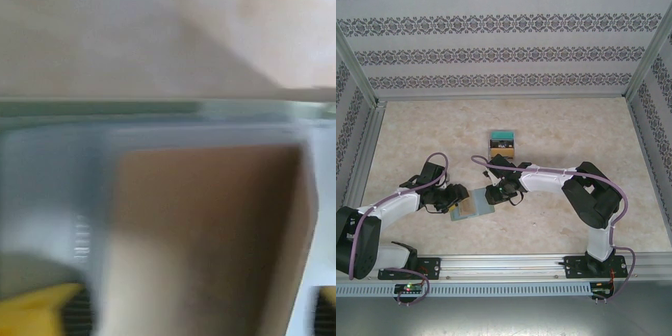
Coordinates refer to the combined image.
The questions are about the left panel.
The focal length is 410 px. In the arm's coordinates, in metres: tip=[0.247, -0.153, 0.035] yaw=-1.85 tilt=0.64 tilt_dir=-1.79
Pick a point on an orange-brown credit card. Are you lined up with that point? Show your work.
Orange-brown credit card: at (203, 255)
Going straight down, the gripper lands at: (161, 265)
Error right in the image ≈ 0.013 m
Error up in the image ≈ -0.002 m
Image right, in the arm's axes = (cos(yaw), sin(yaw)) = (cos(-1.85), sin(-1.85)) = (-0.276, -0.961)
Image up, in the arm's axes = (-sin(yaw), cos(yaw)) = (0.961, -0.276)
Move = error right × image right + error up × image up = 0.013 × (-0.276, -0.961) + (-0.002) × (0.961, -0.276) = (-0.006, -0.012) m
Target = tip + move = (0.247, -0.153) + (-0.006, -0.012) = (0.241, -0.165) m
Distance to move = √((-0.006)² + (-0.012)²) = 0.013 m
Lined up (within 0.02 m)? 0.013 < 0.02, so yes
